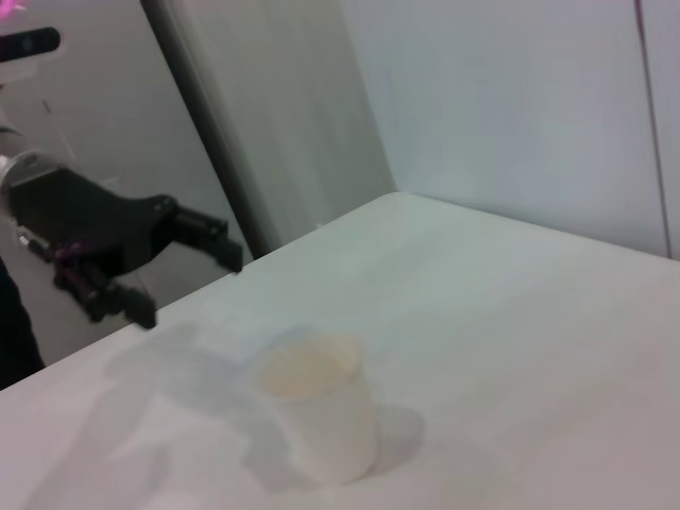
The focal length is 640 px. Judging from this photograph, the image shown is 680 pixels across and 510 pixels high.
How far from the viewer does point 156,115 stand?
178.0cm

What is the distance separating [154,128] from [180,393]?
4.373ft

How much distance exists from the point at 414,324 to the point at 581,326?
146 millimetres

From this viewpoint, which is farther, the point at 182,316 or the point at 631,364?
the point at 182,316

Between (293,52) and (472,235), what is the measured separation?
2.242ft

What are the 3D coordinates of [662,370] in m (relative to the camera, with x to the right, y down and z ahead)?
(0.214, 0.077, 0.440)

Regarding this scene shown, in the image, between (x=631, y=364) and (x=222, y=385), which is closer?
(x=631, y=364)

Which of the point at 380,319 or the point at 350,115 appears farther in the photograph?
the point at 350,115

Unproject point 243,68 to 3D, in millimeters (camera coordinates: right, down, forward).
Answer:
(-230, -419, 1439)

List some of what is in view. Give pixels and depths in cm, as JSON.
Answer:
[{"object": "cup", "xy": [320, 409], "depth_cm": 39.8}]

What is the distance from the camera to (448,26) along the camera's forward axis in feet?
2.18

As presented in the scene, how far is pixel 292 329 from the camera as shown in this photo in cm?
65.3

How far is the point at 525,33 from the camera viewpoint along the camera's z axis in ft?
1.89

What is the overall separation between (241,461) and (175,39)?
58.12 inches

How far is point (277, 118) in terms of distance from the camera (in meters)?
1.41

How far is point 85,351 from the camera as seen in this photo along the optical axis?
2.486 feet

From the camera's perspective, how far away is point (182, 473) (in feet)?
1.64

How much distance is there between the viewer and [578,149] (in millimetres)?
586
